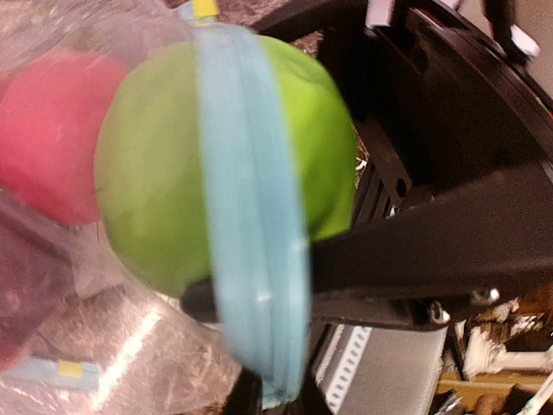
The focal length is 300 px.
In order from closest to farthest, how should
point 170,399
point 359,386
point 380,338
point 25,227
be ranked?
point 25,227 → point 170,399 → point 359,386 → point 380,338

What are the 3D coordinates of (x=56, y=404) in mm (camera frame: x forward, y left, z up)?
(114, 123, -113)

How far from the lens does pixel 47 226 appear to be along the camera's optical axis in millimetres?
129

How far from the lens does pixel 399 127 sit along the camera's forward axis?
10.5cm

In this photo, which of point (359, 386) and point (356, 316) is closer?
point (356, 316)

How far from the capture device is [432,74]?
0.070 metres

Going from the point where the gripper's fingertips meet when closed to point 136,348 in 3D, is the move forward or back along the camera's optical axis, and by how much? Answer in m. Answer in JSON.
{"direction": "forward", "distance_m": 0.064}

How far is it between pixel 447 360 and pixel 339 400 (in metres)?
0.544

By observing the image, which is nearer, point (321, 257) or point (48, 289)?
point (321, 257)

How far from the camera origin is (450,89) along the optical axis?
65 millimetres

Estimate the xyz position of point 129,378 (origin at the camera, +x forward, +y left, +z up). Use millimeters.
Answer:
(149, 87, -105)

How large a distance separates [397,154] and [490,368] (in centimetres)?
99.7

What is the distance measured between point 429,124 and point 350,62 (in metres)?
0.043

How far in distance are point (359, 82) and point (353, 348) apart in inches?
11.55

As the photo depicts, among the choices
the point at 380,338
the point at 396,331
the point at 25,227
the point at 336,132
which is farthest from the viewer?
the point at 396,331

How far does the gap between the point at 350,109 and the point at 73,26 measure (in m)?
0.185

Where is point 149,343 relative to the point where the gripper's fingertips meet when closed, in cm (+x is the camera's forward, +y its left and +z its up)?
(7.1, 7.8, -3.1)

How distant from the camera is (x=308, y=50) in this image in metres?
0.328

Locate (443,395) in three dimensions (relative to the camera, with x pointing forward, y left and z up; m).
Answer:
(0.634, -0.503, -0.538)

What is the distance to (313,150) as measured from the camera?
60 mm

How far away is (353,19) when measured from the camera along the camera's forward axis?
0.091 m

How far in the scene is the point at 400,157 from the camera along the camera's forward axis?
3.94 inches

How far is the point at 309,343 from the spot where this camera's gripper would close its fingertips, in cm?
18.6

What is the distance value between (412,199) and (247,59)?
7.8 centimetres

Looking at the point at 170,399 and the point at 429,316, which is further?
the point at 170,399

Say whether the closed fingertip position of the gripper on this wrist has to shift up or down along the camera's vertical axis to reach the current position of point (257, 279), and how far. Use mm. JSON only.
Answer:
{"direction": "up", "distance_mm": 42}

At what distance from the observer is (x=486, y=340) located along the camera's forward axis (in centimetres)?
71.5
